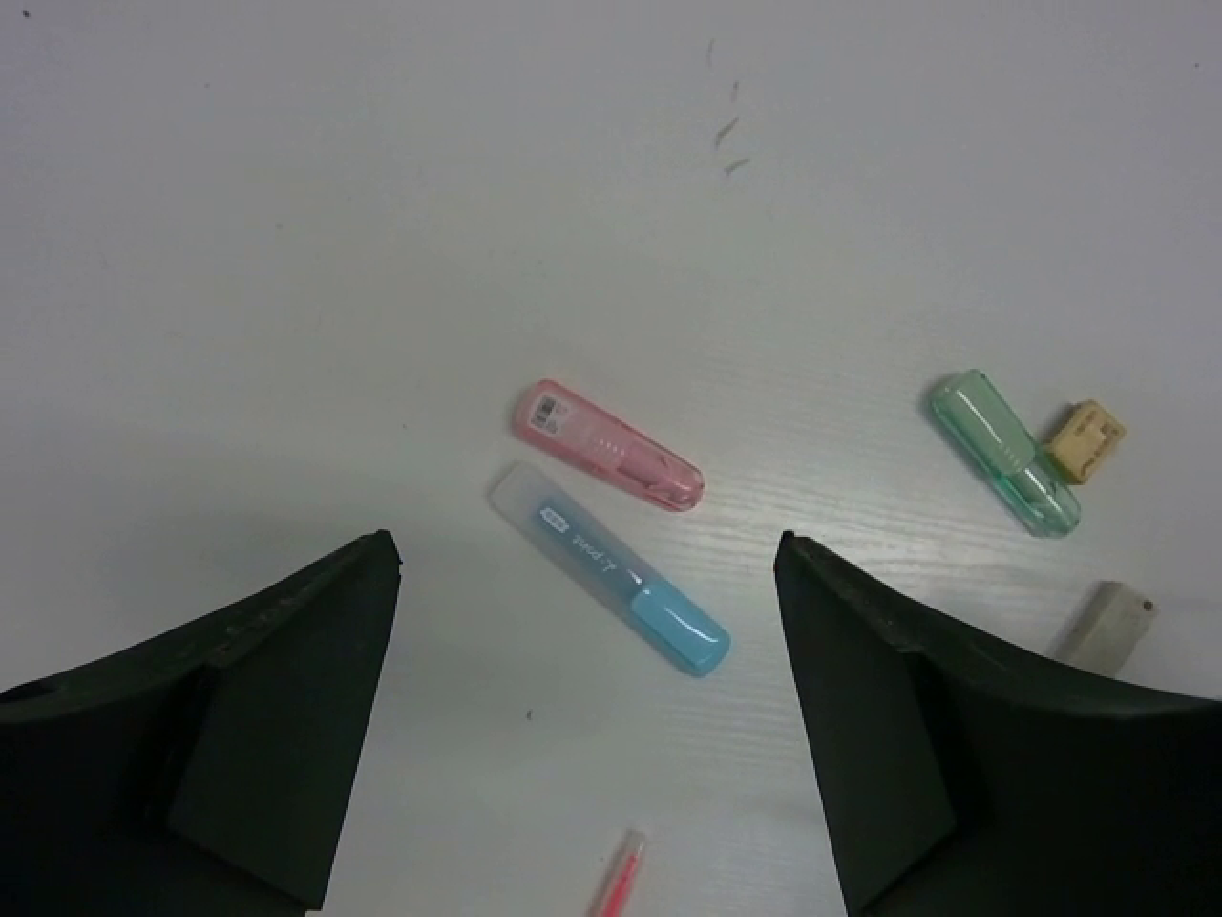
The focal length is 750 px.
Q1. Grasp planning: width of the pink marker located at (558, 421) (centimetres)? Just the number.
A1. 2.4

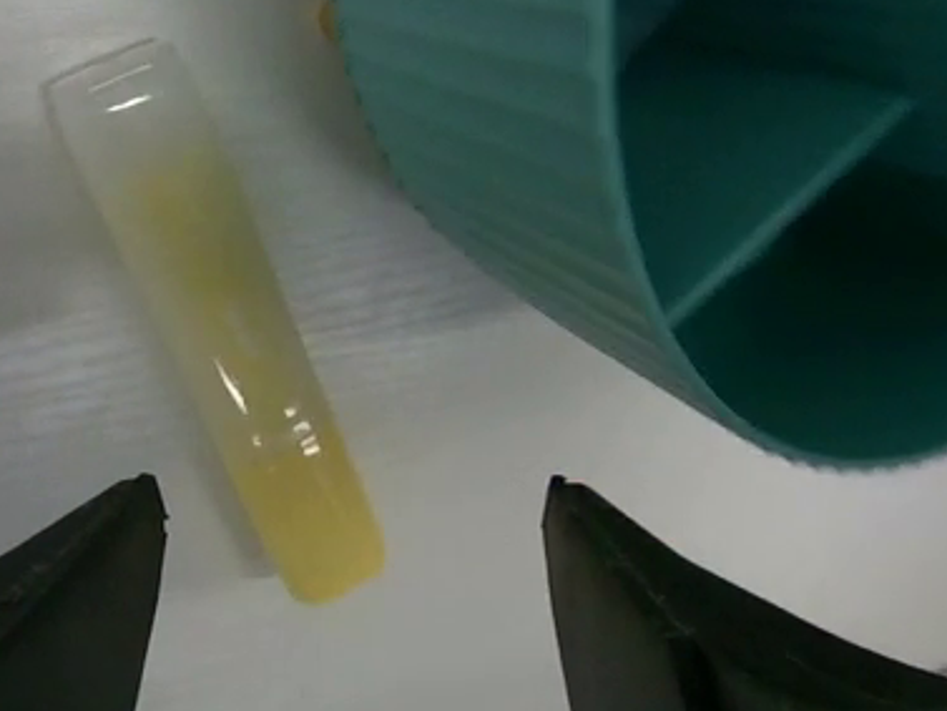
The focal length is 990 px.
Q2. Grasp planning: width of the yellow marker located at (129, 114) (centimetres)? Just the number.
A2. 2.4

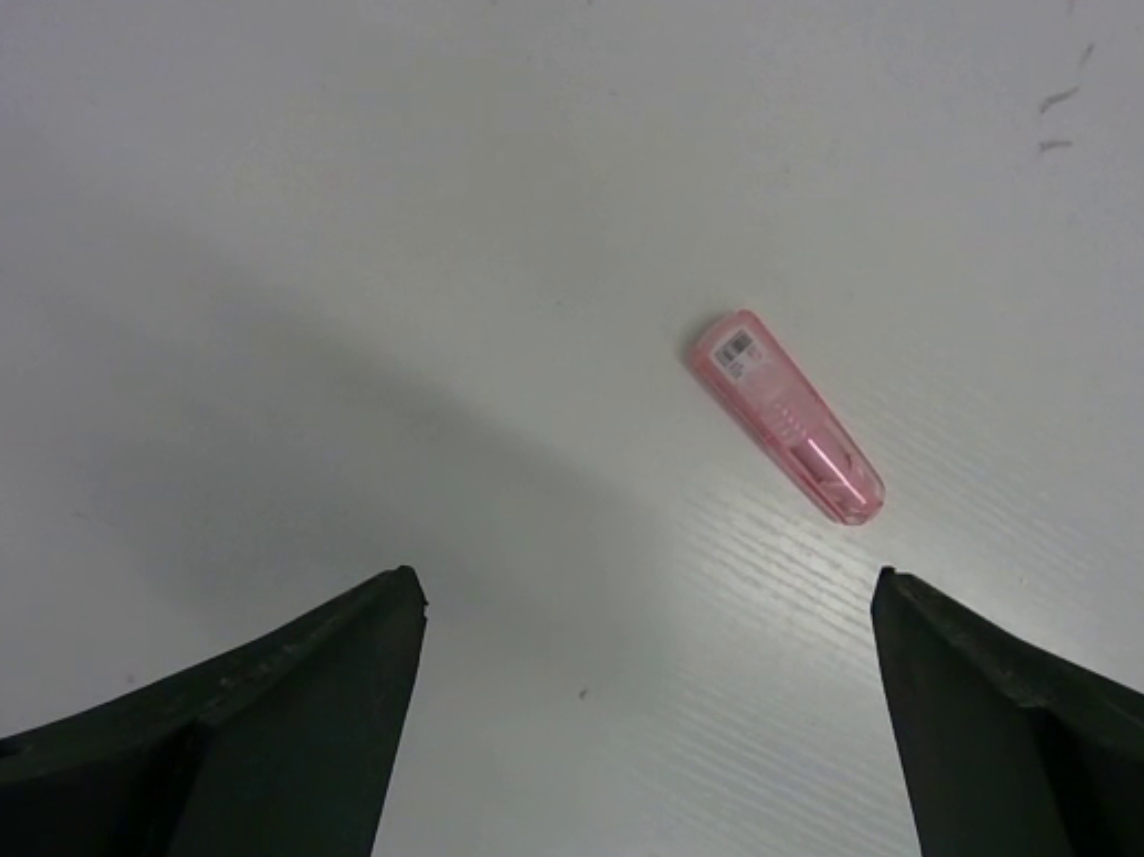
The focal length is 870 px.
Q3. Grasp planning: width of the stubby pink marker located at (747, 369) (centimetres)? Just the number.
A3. 2.5

